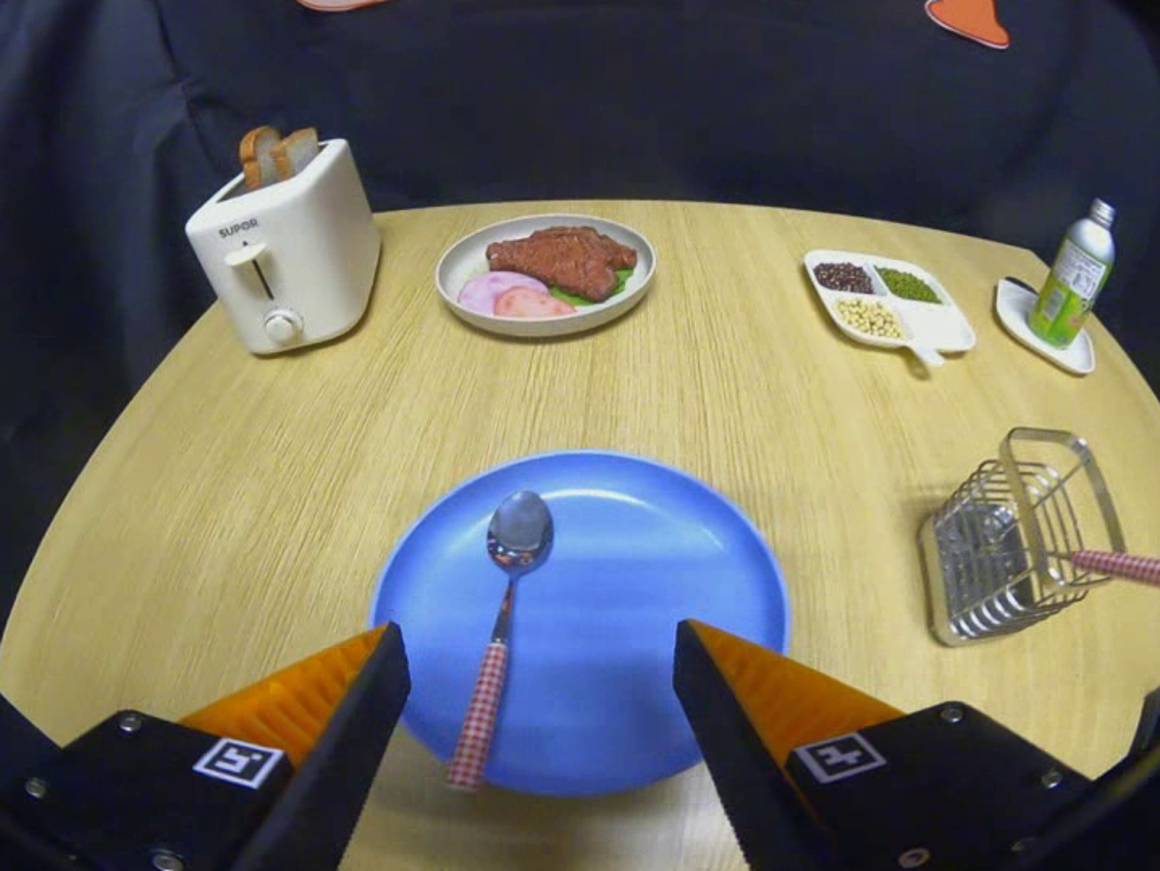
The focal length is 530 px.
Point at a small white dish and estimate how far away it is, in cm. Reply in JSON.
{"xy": [459, 267], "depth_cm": 48.9}
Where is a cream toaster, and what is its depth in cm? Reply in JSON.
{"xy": [288, 246], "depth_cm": 35.8}
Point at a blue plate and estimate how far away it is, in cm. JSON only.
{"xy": [661, 558], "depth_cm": 26.5}
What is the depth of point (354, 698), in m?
0.100
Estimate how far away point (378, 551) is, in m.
0.290
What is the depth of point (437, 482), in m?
0.323
